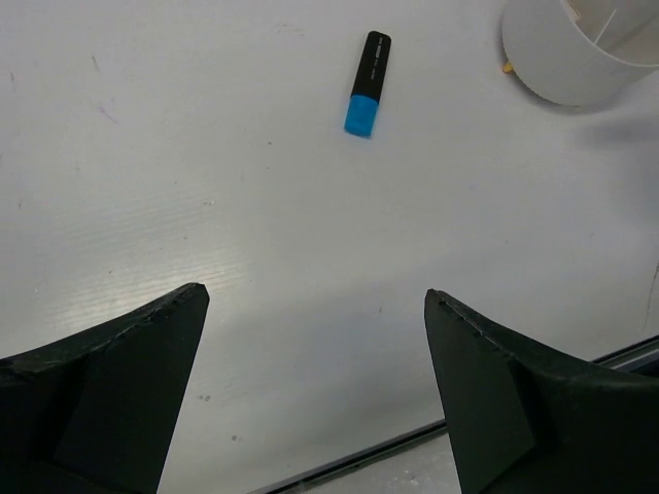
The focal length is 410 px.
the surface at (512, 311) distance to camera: 38.5 centimeters
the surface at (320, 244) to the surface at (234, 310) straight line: 9.3 centimeters
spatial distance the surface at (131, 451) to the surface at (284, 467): 26.5 centimeters
